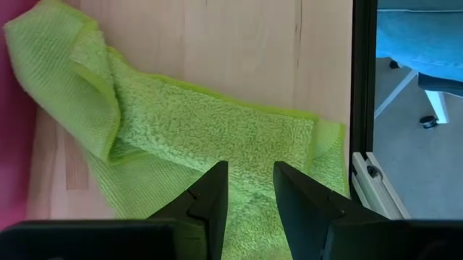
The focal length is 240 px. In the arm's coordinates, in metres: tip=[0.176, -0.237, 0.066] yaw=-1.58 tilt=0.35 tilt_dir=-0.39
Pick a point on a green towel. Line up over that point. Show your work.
Green towel: pixel (155, 126)
Spot straight below the gripper: (238, 158)
Error right in the picture ≈ -0.054 m
Error up in the picture ≈ 0.023 m
Picture right, in the arm's axes = (cos(yaw), sin(yaw)) = (cos(-1.58), sin(-1.58)) = (-0.009, -1.000)
Picture up, in the arm's axes = (-sin(yaw), cos(yaw)) = (1.000, -0.009)
Move = error right × picture right + error up × picture up = -0.054 × (-0.009, -1.000) + 0.023 × (1.000, -0.009) = (0.023, 0.054) m
New position = tip + move = (0.176, -0.237) + (0.023, 0.054) = (0.199, -0.183) m
Distance to move = √(0.023² + 0.054²) = 0.059 m
Lined up already (within 0.02 m)? 0.059 ≥ 0.02, so no
